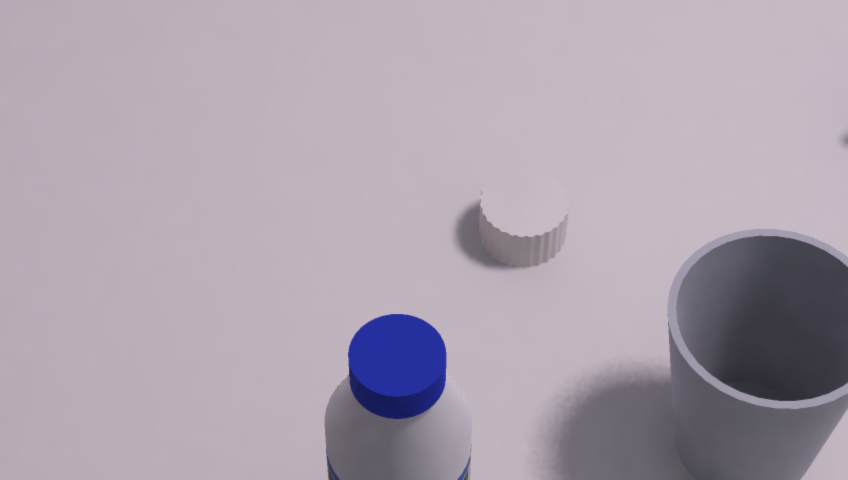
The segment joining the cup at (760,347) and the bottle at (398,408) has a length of 0.18 m.
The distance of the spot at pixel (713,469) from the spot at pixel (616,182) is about 0.15 m.
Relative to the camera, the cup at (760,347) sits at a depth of 0.71 m.
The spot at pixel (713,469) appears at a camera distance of 0.69 m.
